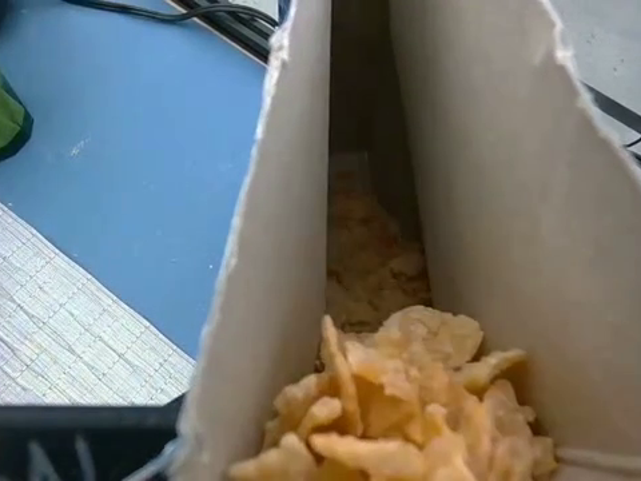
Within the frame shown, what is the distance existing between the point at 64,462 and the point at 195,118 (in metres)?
0.349

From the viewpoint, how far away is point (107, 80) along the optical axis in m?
0.370

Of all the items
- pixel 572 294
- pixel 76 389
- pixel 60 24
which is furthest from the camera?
pixel 60 24

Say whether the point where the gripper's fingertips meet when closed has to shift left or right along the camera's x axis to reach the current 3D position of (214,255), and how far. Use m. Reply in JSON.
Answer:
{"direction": "left", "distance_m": 0.089}

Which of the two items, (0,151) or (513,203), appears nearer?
(513,203)

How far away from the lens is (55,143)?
346mm

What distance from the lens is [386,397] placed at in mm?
67

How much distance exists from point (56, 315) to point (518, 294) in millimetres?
302

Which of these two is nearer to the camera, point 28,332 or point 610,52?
point 28,332

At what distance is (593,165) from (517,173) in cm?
2.1

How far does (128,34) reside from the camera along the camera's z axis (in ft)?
1.279

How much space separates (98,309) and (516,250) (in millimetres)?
285

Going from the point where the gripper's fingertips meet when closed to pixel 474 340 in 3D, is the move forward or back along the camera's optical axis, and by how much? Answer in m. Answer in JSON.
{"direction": "back", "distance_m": 0.027}

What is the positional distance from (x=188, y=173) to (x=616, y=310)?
0.316 m

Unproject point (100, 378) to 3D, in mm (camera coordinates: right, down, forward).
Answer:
(-139, 88, 276)

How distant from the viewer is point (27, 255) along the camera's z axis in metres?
0.309

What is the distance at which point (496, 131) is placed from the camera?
8.8 centimetres

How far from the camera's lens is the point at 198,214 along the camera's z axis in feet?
1.053

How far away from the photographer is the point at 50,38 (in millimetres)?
388

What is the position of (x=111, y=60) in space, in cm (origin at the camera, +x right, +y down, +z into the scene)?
(-18.1, -15.6, 37.8)

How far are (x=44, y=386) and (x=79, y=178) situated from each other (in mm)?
152

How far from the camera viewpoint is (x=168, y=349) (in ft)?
0.929

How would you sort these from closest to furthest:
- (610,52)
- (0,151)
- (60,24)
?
(0,151) → (60,24) → (610,52)

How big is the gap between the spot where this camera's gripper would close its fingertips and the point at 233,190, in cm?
24.1

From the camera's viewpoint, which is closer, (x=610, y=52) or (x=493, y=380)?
(x=493, y=380)

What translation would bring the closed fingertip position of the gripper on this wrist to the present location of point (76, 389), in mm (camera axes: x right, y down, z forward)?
(-167, 75, 165)

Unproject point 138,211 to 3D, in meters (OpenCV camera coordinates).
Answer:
(-0.134, -0.021, 0.322)
